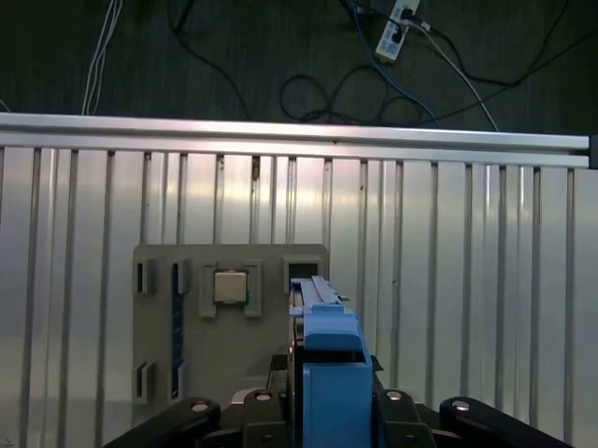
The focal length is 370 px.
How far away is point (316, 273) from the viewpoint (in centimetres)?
38.4

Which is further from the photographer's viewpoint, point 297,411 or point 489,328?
point 489,328

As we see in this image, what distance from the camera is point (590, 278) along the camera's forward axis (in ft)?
1.366

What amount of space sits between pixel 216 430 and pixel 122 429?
37.1 centimetres

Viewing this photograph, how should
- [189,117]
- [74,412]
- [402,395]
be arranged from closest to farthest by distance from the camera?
1. [402,395]
2. [74,412]
3. [189,117]

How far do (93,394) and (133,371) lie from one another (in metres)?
0.072

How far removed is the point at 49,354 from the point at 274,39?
3.893 feet

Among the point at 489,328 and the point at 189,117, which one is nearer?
the point at 489,328

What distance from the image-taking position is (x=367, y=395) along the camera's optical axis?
0.109 metres

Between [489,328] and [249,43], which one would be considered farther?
[249,43]

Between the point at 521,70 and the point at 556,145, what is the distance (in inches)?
43.70

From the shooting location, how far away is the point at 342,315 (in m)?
0.123

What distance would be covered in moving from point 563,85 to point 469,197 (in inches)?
49.03

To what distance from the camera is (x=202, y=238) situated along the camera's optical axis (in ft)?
1.326

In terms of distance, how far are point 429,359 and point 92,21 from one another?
58.07 inches

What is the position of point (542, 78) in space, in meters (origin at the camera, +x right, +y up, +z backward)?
(0.867, 0.534, -1.295)

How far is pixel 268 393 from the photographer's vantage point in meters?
0.112

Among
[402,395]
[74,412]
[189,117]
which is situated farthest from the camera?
[189,117]

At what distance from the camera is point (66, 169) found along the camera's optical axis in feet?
1.321

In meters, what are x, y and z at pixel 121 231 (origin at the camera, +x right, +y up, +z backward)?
(-0.193, -0.002, -0.403)

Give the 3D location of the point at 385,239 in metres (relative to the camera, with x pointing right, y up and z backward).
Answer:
(0.098, -0.011, -0.413)

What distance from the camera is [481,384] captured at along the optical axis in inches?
16.09

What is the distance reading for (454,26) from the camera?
4.232ft
